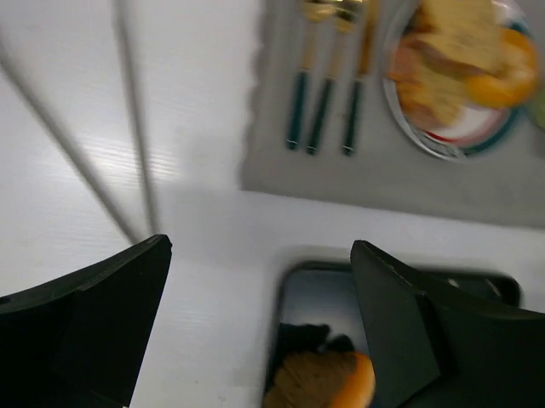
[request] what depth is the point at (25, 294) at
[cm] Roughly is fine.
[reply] 8 centimeters
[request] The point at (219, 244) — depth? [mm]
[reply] 358 millimeters
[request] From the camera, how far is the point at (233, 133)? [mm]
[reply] 346 millimeters
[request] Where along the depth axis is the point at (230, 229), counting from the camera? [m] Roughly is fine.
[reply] 0.36 meters
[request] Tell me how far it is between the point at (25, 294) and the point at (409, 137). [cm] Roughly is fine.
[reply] 39 centimeters
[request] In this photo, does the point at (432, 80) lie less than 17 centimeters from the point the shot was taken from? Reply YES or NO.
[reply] NO
